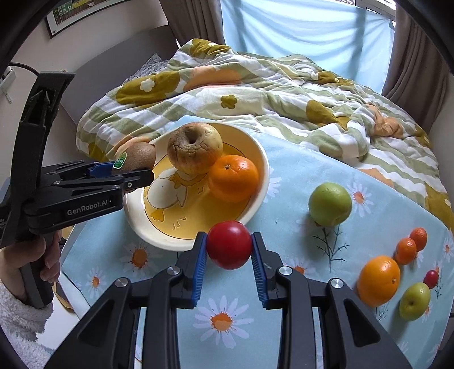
Question: Looking at this photo, what's the depth of the cream plate?
Answer: About 22.4 centimeters

Question: Width across the small red fruit seen at (229,244), please.
Answer: About 3.1 centimeters

Question: Which is at less depth: the green fruit seen at (329,204) or the pale blue daisy-print cloth?
Answer: The green fruit

